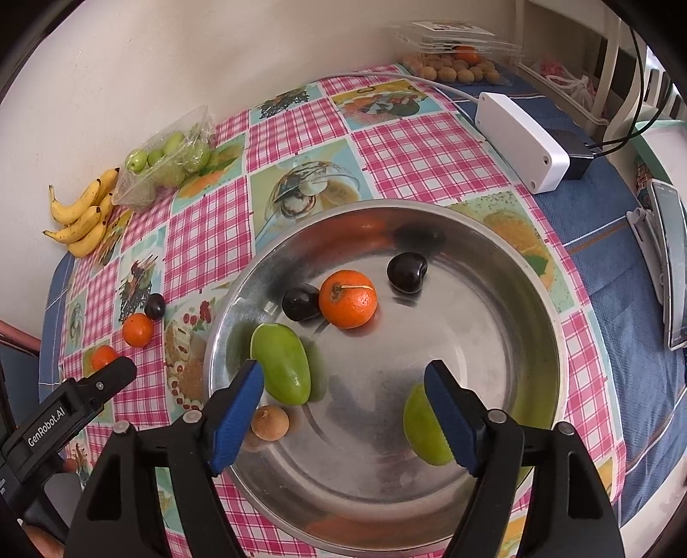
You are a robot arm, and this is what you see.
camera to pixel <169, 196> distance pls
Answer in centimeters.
Somewhere near 29.6 centimeters.
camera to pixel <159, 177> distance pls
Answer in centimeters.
Somewhere near 26.2 centimeters.
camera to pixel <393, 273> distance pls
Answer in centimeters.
Somewhere near 16.7 centimeters.
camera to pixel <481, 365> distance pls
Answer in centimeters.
Somewhere near 14.7 centimeters.
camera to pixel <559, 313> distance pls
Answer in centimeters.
Somewhere near 14.2 centimeters.
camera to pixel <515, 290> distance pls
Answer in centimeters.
Somewhere near 13.8 centimeters.
